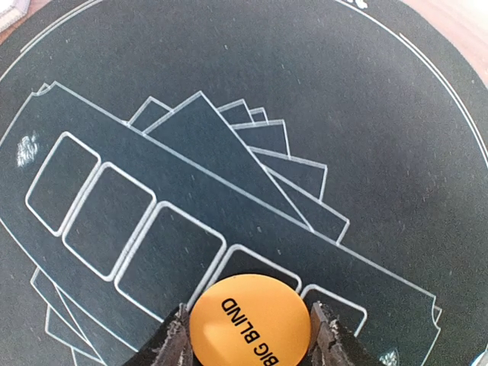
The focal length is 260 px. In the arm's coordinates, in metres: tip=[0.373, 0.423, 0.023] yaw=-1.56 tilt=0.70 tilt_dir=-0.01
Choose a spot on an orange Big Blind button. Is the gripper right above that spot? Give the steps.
Orange Big Blind button: pixel (249, 320)
Going straight down, the gripper lands at: (251, 319)
Offset right in the picture ~ -0.001 m
Offset up in the picture ~ 0.001 m
Picture right, in the arm's axes = (cos(yaw), sin(yaw)) = (cos(-1.56), sin(-1.56)) = (0.011, -1.000)
Picture up, in the arm's axes = (-sin(yaw), cos(yaw)) = (1.000, 0.011)
Move = offset right * picture right + offset up * picture up = -0.001 * (0.011, -1.000) + 0.001 * (1.000, 0.011) = (0.001, 0.001) m
Goal = tip + move = (0.373, 0.423) + (0.001, 0.001) = (0.374, 0.424) m
Length of the move = sqrt(0.001**2 + 0.001**2) = 0.001 m
Lined up (within 0.02 m)? 0.001 < 0.02, so yes
